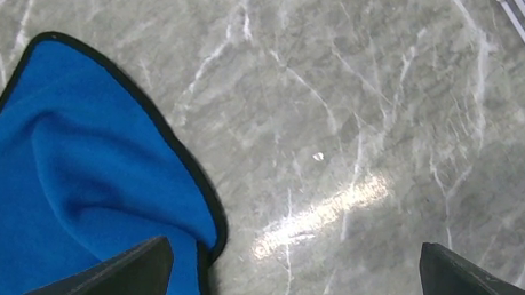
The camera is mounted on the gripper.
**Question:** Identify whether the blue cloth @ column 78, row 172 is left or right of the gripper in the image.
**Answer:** Left, judging by the image.

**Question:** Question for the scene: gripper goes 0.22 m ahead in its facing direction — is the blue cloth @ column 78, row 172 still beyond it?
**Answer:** no

